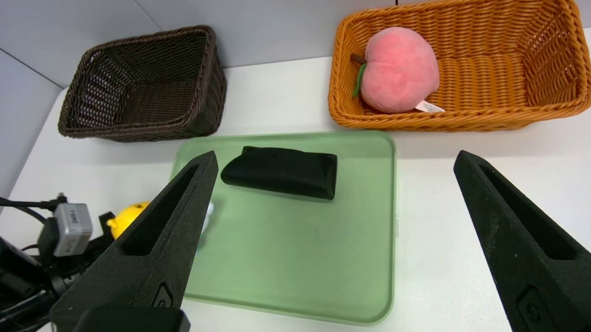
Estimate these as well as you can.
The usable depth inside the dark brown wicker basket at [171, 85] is 9.5 centimetres.
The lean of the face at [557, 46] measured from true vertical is 20 degrees.
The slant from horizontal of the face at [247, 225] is 0 degrees.
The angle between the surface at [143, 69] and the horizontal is 80 degrees.
